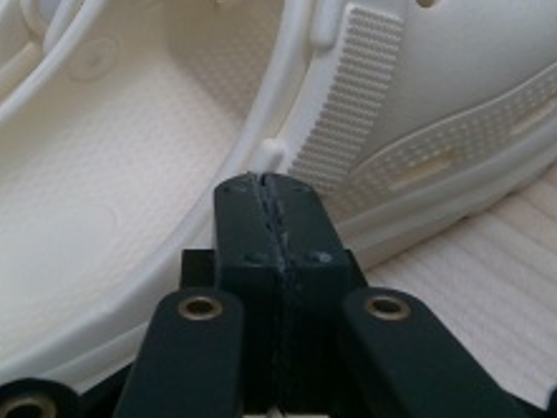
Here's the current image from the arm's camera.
From the camera's point of view, is pixel (69, 104) or pixel (412, 313) farther away? Answer: pixel (69, 104)
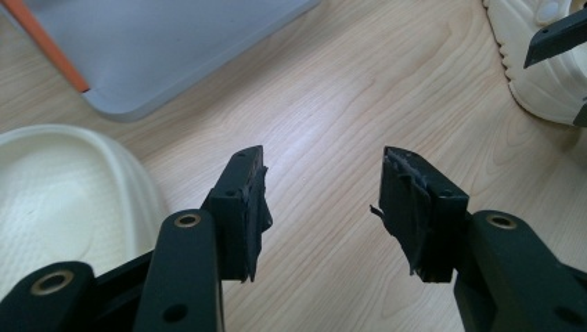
From the camera's point of view, is pixel (504, 67) or pixel (356, 293) farther away? Answer: pixel (504, 67)
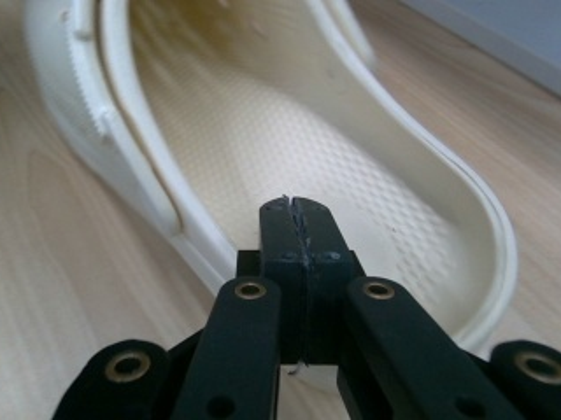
From the camera's point of view, is pixel (355, 137) or pixel (290, 338) farther away? Answer: pixel (355, 137)
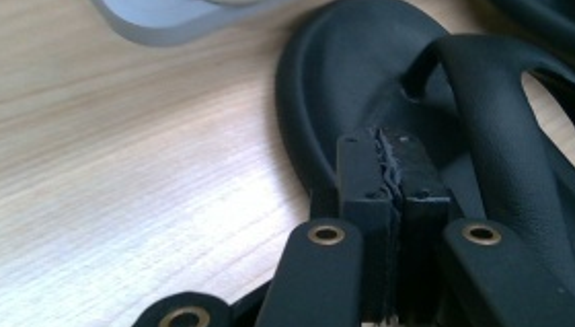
From the camera's point of view, is pixel (491, 110) or pixel (185, 165) farther away? Answer: pixel (185, 165)
